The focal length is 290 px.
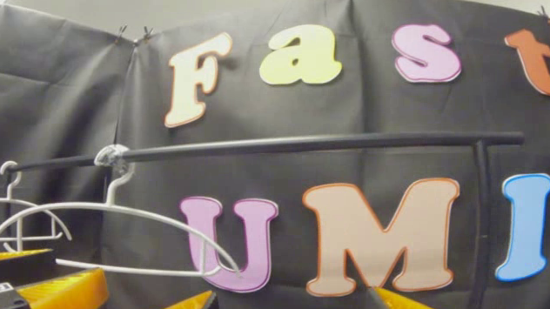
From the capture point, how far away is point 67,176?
2.233 ft

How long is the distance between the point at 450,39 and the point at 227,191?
86.0cm

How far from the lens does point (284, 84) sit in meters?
0.771

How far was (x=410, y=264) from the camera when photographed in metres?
0.523

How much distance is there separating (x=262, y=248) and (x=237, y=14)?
93.7 centimetres

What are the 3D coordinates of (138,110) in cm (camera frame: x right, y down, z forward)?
(-49.3, -19.1, 91.0)

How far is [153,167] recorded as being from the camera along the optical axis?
0.813m

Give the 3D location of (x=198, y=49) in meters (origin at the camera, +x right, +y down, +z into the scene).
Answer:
(-0.277, -0.436, 0.915)

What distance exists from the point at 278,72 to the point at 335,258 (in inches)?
23.47

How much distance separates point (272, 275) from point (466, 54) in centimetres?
91.3

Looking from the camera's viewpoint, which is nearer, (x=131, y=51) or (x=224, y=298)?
(x=224, y=298)

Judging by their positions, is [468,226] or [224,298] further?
[224,298]

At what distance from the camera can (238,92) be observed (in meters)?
0.805

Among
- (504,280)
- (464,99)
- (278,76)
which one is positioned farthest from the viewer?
(278,76)

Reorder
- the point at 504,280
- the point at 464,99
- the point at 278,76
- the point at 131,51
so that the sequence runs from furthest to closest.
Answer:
the point at 131,51, the point at 278,76, the point at 464,99, the point at 504,280

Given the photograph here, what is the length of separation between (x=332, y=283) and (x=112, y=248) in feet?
2.215

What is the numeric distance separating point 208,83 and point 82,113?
1.509 feet

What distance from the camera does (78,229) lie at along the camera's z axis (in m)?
0.678

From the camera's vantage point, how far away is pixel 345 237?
0.573 metres

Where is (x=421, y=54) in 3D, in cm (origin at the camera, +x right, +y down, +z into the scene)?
(42.6, -35.0, 69.3)

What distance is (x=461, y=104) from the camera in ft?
2.019

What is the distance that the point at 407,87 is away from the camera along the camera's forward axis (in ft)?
2.204
